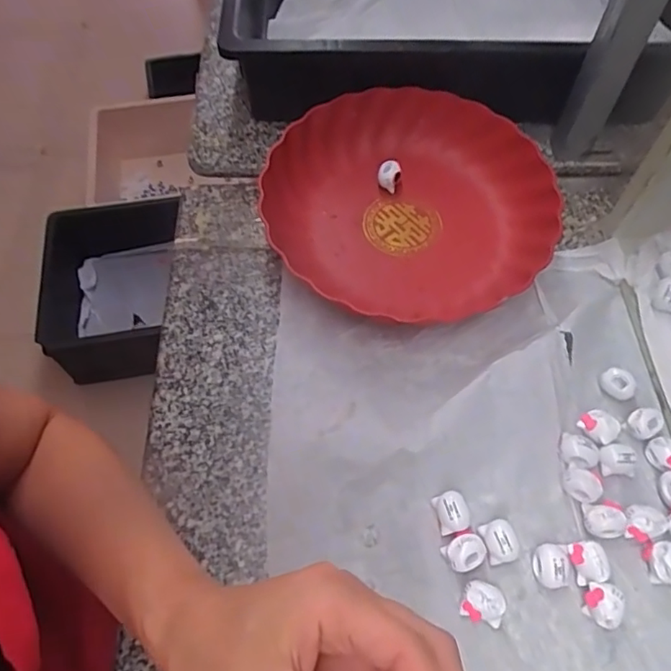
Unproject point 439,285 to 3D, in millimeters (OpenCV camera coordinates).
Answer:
(89, -43, 473)

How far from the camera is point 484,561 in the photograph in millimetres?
357

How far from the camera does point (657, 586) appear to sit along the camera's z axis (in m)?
0.356

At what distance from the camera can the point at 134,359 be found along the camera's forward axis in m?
1.180

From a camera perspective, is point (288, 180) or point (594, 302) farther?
point (288, 180)

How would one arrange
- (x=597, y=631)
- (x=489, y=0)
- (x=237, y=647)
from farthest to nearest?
(x=489, y=0) > (x=597, y=631) > (x=237, y=647)

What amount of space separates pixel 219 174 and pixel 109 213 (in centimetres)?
96.2

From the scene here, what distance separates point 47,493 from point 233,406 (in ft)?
0.454

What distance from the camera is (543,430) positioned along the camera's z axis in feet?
1.317

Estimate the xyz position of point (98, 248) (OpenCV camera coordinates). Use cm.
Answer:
(-62.4, -22.8, 145.3)

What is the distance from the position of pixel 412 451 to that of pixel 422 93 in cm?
34.6

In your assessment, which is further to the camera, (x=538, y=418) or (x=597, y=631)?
(x=538, y=418)

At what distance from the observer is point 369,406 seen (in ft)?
1.348

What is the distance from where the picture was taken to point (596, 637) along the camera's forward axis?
0.342 metres

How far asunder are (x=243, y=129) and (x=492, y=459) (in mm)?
404

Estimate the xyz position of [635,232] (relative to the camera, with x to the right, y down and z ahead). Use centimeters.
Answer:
(25.1, -8.6, 46.3)

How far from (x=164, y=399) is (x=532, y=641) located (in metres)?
0.300

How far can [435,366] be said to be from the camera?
43.5 cm

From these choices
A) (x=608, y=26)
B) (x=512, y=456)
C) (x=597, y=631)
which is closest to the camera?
(x=597, y=631)

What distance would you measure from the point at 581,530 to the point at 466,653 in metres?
0.113

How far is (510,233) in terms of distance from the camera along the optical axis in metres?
0.481

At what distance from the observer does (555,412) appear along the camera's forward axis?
1.336ft
